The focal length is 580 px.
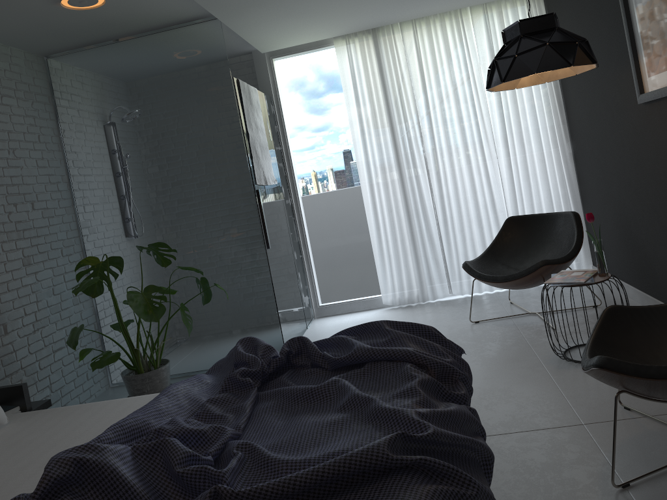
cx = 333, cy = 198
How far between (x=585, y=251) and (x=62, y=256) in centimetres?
420

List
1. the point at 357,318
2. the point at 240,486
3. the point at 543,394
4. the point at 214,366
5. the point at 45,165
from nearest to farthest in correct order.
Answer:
the point at 240,486
the point at 214,366
the point at 543,394
the point at 45,165
the point at 357,318

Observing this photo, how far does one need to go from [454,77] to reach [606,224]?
5.69 feet

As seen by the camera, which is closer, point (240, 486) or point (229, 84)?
point (240, 486)

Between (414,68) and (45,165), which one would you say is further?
(414,68)

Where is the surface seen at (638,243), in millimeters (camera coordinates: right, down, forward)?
(2025, 300, 3827)

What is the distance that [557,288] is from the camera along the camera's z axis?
482cm

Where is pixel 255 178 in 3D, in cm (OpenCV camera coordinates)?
(-57, -15, 424)

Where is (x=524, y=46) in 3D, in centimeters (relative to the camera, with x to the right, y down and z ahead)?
(100, -80, 301)

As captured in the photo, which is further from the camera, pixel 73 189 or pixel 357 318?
pixel 357 318

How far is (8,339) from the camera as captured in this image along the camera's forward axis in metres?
3.44

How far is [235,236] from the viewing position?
4204mm

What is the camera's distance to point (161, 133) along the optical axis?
13.9 ft

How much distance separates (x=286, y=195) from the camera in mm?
5198

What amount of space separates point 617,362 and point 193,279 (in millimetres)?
3075

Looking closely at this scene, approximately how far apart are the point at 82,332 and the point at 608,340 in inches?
137

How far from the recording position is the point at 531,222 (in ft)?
14.7

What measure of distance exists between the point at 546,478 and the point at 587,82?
9.94 feet

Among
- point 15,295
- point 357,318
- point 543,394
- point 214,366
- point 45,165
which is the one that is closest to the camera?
point 214,366

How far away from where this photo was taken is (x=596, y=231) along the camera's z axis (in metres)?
4.67

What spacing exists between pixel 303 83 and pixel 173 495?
14.1ft

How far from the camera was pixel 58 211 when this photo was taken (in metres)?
4.15

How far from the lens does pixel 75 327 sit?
3412 mm
